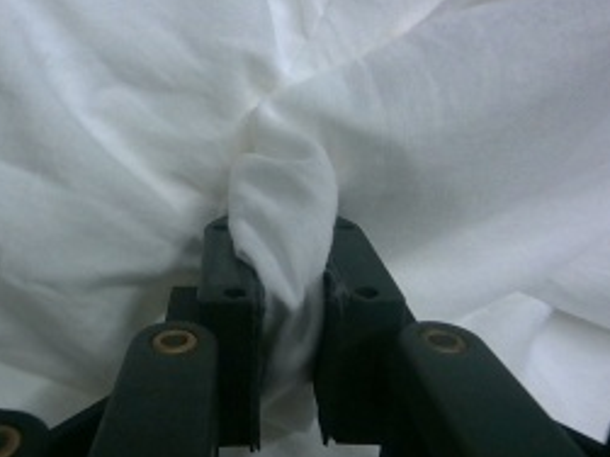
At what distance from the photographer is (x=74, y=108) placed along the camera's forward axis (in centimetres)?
11.1

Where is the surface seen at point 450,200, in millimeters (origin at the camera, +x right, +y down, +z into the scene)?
(31, -6, 120)

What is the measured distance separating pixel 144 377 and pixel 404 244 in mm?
73

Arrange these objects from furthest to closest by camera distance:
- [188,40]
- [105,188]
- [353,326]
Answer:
[188,40], [105,188], [353,326]

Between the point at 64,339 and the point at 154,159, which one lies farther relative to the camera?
the point at 154,159

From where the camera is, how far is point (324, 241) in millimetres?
94

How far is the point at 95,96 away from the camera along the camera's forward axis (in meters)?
0.114

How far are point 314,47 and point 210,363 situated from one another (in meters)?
0.095

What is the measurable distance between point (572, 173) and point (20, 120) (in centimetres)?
13.0

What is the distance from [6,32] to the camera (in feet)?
0.359

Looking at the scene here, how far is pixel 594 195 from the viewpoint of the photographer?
0.140 metres

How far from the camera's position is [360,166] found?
0.371 feet

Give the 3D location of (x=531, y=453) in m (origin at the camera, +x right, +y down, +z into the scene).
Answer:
(0.022, 0.023, 0.056)

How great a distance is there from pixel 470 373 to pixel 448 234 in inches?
2.31

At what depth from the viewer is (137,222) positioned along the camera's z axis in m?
0.099

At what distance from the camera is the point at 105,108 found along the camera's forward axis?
11.4cm

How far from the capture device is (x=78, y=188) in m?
0.101

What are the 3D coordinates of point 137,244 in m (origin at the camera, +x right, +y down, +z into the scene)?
(-0.032, 0.003, 0.097)

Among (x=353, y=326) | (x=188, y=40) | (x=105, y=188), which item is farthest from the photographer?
(x=188, y=40)

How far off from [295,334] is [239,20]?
0.262ft

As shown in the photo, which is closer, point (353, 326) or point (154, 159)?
point (353, 326)

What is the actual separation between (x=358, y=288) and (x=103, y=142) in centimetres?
6.4
